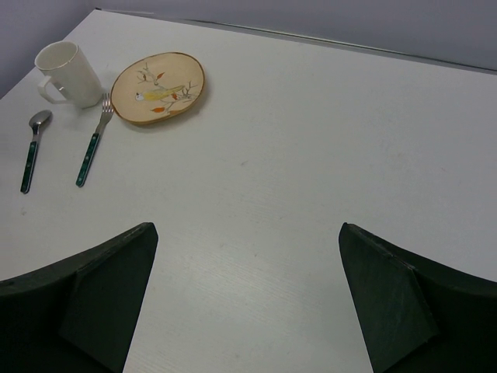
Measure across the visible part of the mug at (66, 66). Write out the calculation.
Real size ≈ 11.3 cm
Opposite edges: (64, 41), (71, 102)
Apparent size = √((71 − 64)² + (102 − 41)²) = 61 px
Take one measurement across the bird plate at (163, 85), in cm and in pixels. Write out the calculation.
Real size ≈ 19.5 cm
Opposite edges: (111, 103), (204, 72)
Apparent size = √((204 − 111)² + (103 − 72)²) = 98 px
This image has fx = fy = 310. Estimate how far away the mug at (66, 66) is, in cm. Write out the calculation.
Depth = focal length × real size ÷ apparent size = 310 × 11.3 ÷ 61 = 57.4 cm
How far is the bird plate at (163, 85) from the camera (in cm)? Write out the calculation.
Depth = focal length × real size ÷ apparent size = 310 × 19.5 ÷ 98 = 61.7 cm
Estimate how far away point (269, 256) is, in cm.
43.7
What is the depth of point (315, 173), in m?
0.49
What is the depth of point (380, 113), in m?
0.54
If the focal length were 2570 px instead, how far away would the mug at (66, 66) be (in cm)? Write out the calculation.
Depth = focal length × real size ÷ apparent size = 2570 × 11.3 ÷ 61 = 476.1 cm
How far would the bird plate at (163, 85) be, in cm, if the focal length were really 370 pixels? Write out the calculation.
Depth = focal length × real size ÷ apparent size = 370 × 19.5 ÷ 98 = 73.6 cm
